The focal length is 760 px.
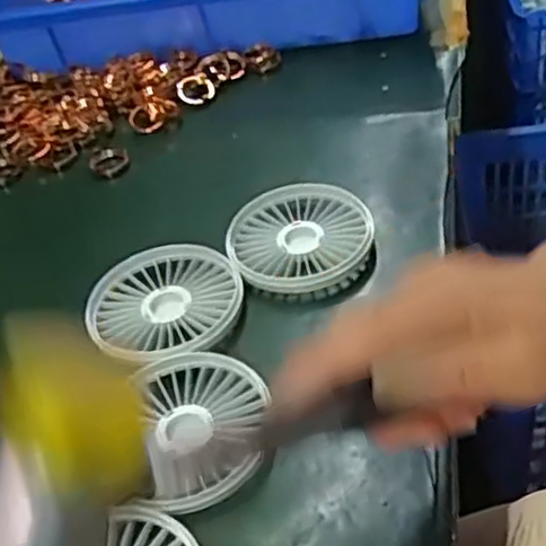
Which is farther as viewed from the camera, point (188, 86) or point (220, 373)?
point (188, 86)

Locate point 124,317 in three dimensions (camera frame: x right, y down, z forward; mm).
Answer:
(-83, 26, 438)

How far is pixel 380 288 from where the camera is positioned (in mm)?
443

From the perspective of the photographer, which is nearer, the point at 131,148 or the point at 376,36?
the point at 131,148

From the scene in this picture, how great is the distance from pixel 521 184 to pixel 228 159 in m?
0.705

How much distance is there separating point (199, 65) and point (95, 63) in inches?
3.52

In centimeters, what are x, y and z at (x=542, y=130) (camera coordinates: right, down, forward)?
(39.1, -20.7, 107.9)

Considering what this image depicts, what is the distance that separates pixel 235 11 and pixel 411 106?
156mm

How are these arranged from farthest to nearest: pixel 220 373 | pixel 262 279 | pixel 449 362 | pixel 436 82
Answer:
pixel 436 82
pixel 262 279
pixel 220 373
pixel 449 362

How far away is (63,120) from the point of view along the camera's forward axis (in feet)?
1.919

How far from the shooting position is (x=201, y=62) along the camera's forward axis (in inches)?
24.15

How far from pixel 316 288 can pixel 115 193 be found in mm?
179

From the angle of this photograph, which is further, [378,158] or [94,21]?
[94,21]

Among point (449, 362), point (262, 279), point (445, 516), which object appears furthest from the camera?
point (262, 279)

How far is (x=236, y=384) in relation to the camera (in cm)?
39.1

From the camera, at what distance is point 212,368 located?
0.404 m

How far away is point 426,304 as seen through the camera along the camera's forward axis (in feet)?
0.785

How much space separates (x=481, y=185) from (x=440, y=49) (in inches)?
20.59

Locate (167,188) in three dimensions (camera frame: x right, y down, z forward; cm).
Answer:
(-7.0, -5.6, 52.9)

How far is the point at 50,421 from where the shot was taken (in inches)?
4.95

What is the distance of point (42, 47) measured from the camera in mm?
625

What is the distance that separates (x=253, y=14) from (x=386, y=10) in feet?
0.350

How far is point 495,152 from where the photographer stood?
1084 millimetres
